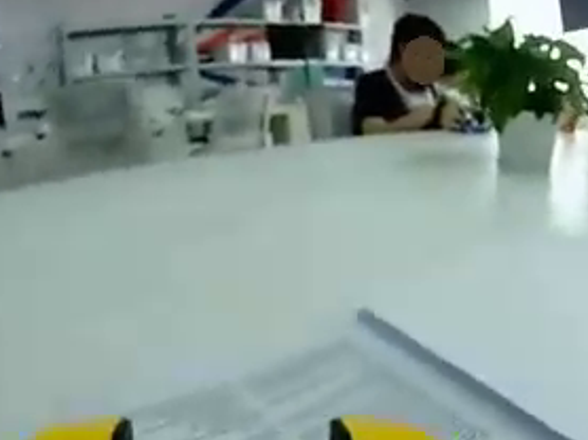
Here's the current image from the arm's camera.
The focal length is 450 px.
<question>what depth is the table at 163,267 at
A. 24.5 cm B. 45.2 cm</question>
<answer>B.</answer>
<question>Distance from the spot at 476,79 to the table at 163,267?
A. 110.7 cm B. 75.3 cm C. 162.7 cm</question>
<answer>B.</answer>
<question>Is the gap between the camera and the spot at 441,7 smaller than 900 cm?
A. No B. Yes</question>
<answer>B.</answer>
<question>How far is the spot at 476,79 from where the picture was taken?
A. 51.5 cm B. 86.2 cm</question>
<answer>B.</answer>
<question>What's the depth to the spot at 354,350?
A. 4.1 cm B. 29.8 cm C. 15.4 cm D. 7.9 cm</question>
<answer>B.</answer>
